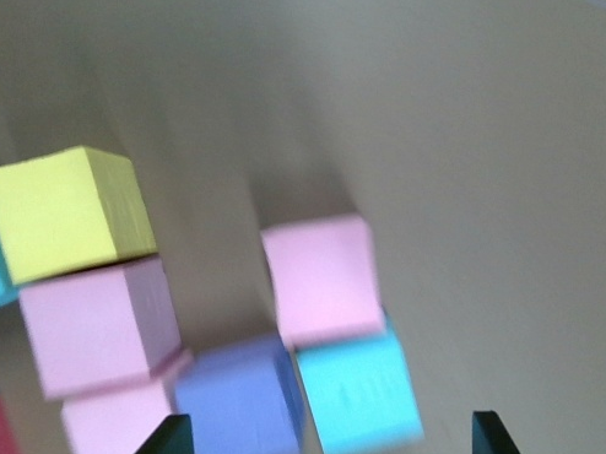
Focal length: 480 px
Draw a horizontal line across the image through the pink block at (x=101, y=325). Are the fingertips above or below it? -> Below
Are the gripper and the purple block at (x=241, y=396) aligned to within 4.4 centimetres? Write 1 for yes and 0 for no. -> 0
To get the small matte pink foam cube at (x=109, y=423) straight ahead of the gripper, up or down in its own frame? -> Down
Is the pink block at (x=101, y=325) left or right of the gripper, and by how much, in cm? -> 13.8 centimetres to the left
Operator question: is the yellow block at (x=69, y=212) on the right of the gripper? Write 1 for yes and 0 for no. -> 0
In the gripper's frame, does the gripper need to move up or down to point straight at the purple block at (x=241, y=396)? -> Down
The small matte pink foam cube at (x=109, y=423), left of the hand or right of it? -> Left
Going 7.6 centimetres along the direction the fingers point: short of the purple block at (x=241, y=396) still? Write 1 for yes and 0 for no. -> 1
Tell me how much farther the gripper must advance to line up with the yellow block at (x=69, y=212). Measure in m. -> Roughly 0.112 metres
